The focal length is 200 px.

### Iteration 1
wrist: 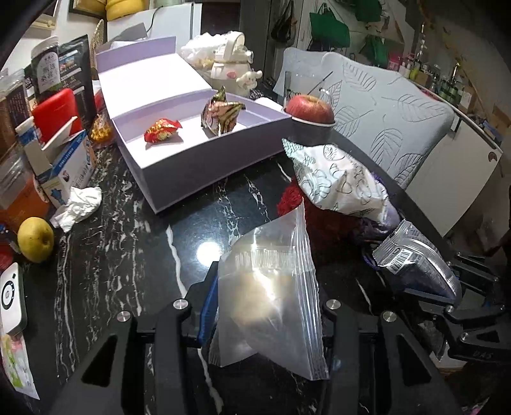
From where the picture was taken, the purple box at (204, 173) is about 212 millimeters away.

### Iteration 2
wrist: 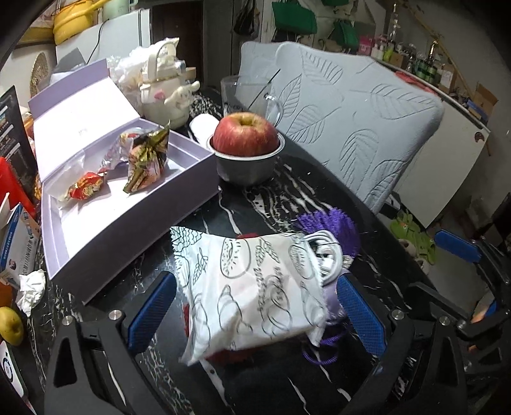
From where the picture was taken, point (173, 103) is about 291 millimeters away.
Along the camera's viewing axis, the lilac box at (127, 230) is 156 millimeters out.
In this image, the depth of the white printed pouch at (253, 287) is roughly 92 millimeters.
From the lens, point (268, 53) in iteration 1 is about 2196 millimeters away.
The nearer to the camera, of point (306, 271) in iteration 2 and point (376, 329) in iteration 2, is point (376, 329) in iteration 2.

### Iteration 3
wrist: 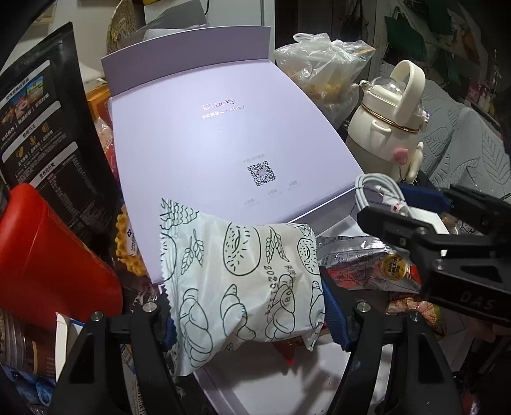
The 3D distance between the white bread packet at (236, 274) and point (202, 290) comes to 16 millimeters.
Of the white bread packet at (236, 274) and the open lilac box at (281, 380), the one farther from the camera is the open lilac box.
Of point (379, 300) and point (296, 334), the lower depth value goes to point (296, 334).
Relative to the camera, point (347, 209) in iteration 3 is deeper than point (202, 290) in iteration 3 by 133 millimeters.
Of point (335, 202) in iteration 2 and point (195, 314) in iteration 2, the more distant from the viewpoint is point (335, 202) in iteration 2.

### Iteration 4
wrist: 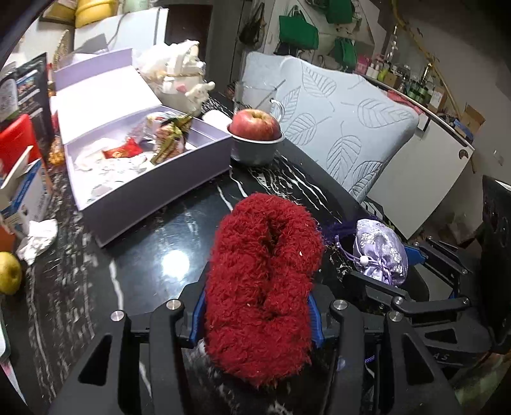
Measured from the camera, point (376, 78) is 1070 millimeters away.
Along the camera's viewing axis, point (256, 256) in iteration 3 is 86 millimeters out.
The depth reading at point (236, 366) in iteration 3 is 127 millimeters.

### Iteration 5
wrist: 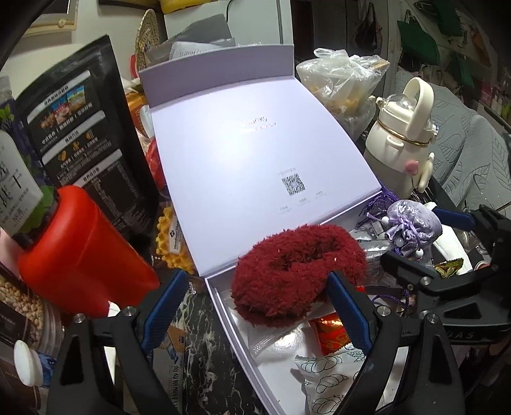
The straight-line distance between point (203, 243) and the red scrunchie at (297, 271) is 83 millimeters.
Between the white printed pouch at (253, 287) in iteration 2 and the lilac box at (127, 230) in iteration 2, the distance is 135 millimeters.

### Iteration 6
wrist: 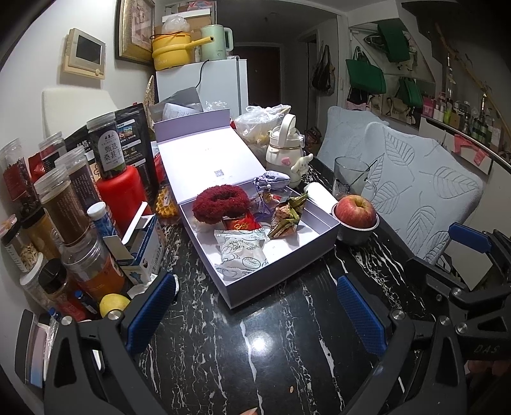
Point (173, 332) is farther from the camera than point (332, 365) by 44 millimeters.
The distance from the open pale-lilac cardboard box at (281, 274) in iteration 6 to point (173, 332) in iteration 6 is 182 millimeters.
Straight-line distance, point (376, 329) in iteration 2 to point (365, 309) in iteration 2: 13 millimeters.
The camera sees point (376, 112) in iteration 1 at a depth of 390 millimeters.
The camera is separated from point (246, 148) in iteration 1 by 236 millimeters.
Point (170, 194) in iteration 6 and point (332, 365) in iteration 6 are 440 millimeters apart.
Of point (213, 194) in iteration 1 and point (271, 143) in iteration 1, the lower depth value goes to point (213, 194) in iteration 1.
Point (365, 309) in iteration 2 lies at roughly 72 millimeters from the camera.
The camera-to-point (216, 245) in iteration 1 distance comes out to 177 millimeters.
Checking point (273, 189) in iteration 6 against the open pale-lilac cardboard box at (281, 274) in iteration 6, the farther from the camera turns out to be point (273, 189) in iteration 6.
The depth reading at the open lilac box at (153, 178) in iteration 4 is 192 millimeters.
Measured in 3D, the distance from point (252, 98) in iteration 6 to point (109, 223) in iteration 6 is 3852 millimeters.
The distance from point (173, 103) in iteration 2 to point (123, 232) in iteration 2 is 262 millimeters.
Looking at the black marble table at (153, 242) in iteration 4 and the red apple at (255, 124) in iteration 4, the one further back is the red apple.
